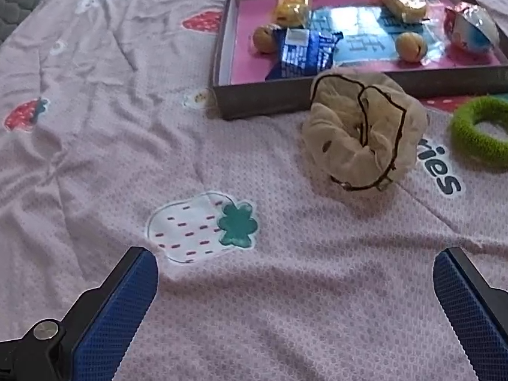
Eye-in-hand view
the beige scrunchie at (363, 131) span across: 8 cm
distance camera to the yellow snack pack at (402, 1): 40 cm
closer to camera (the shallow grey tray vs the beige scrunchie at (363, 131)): the beige scrunchie
